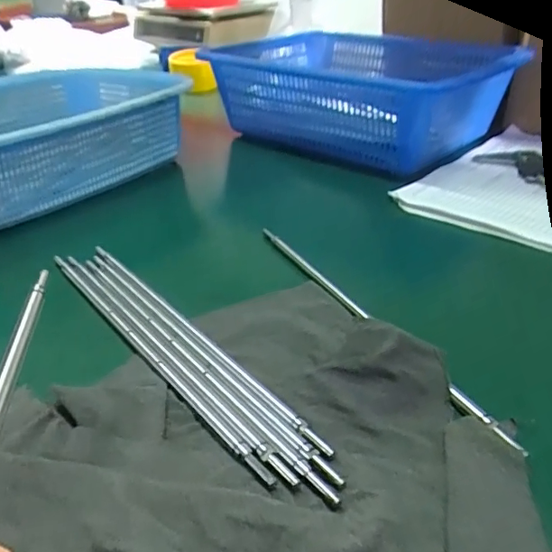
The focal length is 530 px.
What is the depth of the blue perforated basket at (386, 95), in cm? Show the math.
Opposite edges: (197, 56), (510, 82)
Physical size ≈ 41.2 cm
Size in the image = √((510 − 197)² + (82 − 56)²) = 314 px
Distance from the camera = focal length × physical size ÷ size in the image = 530 × 41.2 ÷ 314 = 69.5 cm
